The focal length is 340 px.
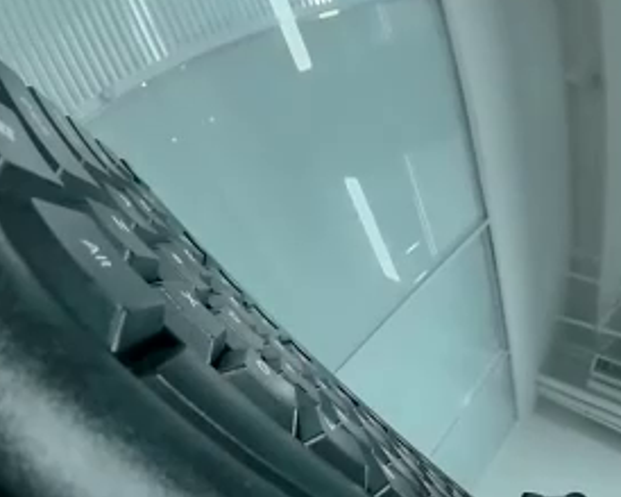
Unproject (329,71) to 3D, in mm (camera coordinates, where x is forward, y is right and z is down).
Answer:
(772, 27, -396)

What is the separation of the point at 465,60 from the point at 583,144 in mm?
990

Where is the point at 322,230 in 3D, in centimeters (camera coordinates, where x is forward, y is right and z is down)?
(86.5, 2.9, -4.5)

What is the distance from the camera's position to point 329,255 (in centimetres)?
89.0

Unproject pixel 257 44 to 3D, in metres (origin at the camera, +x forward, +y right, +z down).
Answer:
(0.685, -0.120, -0.401)

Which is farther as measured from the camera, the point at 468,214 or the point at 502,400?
the point at 502,400

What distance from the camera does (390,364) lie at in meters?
1.107

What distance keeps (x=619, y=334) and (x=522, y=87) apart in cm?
174.4

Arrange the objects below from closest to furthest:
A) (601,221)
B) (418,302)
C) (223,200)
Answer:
(223,200)
(418,302)
(601,221)

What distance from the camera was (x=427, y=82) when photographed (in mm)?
906

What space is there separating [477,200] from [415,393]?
79.3 centimetres

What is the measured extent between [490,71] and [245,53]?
78.7cm

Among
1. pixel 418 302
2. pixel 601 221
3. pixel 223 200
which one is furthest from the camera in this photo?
pixel 601 221

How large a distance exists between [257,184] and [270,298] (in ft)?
0.853

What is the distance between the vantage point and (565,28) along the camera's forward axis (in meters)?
1.212

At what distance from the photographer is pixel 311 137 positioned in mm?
795

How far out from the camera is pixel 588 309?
1.786 metres

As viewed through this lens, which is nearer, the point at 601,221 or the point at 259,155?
the point at 259,155

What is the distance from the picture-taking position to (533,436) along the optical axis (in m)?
1.871

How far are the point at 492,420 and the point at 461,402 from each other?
559 mm

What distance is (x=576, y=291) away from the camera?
5.896 feet

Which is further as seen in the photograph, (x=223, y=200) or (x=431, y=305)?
(x=431, y=305)

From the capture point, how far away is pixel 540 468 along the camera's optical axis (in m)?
1.677
